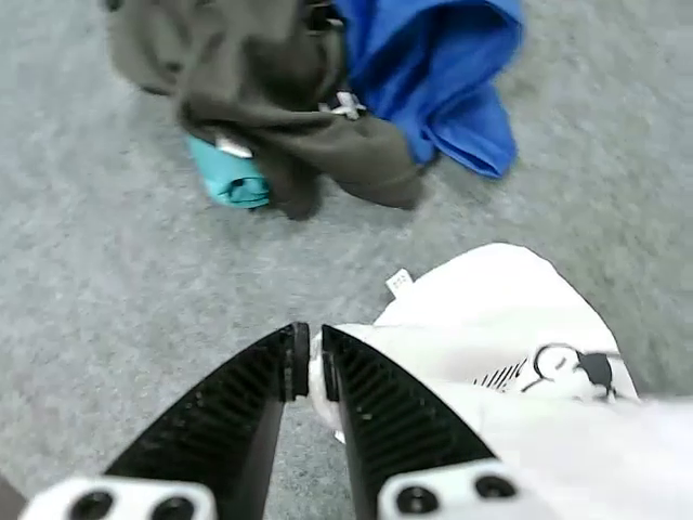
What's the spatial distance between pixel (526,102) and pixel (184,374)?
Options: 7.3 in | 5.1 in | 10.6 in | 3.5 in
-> 10.6 in
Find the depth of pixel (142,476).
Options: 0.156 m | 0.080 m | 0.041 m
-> 0.080 m
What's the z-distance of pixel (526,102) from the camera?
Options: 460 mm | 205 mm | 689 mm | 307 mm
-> 307 mm
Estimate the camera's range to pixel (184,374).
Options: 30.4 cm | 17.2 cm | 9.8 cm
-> 30.4 cm
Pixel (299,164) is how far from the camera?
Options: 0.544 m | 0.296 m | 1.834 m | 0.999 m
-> 0.296 m
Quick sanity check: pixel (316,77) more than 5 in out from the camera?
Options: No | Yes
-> Yes
